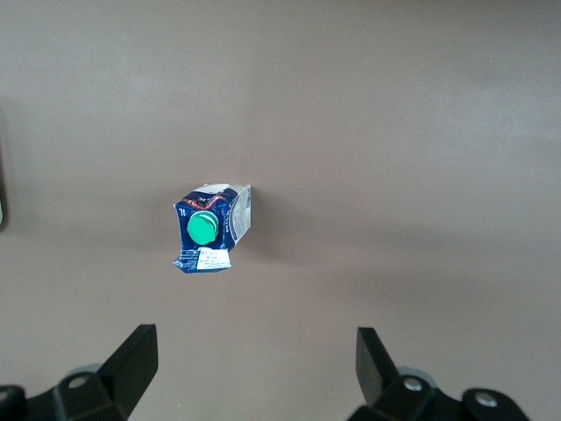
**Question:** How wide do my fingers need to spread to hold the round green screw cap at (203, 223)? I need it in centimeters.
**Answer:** Around 3.2 cm, I'd say.

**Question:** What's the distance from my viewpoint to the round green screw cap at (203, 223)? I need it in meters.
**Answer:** The round green screw cap at (203, 223) sits about 0.346 m away.

